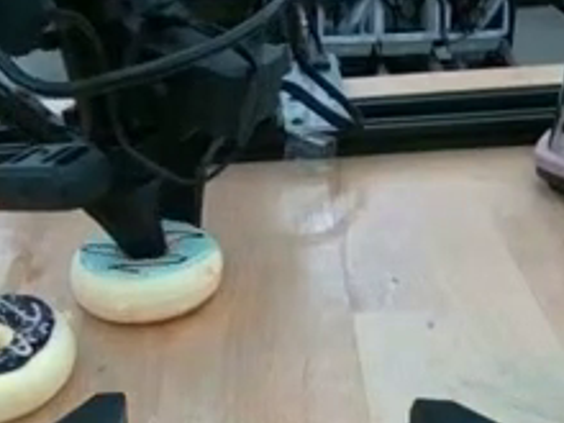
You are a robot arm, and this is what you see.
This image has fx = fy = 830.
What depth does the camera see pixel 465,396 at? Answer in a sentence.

It's 368 mm away.

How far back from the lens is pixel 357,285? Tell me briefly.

Roughly 458 mm.

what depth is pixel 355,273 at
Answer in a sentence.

It's roughly 470 mm from the lens.

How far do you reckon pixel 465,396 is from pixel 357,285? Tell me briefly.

approx 106 mm

